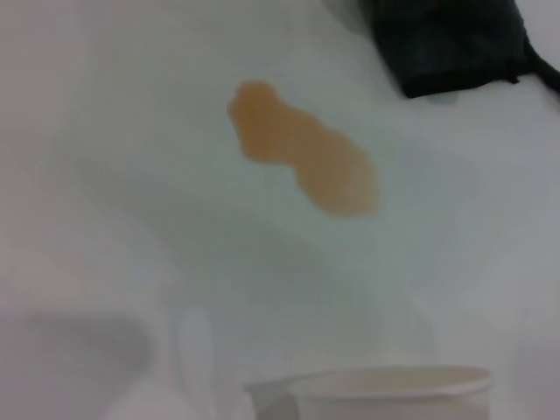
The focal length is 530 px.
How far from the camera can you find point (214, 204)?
0.805 feet

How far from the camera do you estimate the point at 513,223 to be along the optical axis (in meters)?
0.289

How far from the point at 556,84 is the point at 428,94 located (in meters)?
0.094

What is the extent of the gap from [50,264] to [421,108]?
0.208 metres

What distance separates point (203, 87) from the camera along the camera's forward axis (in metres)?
0.266

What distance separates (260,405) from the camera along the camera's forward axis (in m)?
0.220

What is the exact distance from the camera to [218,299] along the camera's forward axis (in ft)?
0.756

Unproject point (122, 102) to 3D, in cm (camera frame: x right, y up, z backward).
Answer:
(-7.1, 5.1, -25.1)

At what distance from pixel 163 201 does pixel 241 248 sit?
41 millimetres

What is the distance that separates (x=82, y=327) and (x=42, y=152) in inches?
3.08

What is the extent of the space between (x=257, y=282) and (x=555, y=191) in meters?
0.185

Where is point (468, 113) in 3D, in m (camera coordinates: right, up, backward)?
(0.112, 0.057, -0.309)

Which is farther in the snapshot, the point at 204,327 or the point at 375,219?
the point at 375,219

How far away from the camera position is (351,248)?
10.12 inches

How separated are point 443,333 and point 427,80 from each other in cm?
13.9

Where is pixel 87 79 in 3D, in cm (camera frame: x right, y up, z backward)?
(-8.7, 6.2, -25.0)

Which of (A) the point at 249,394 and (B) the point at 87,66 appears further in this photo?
(B) the point at 87,66

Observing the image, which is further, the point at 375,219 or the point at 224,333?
the point at 375,219

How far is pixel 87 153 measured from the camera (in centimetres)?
23.8

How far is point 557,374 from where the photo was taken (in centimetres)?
26.4

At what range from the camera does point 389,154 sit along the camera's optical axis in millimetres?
283
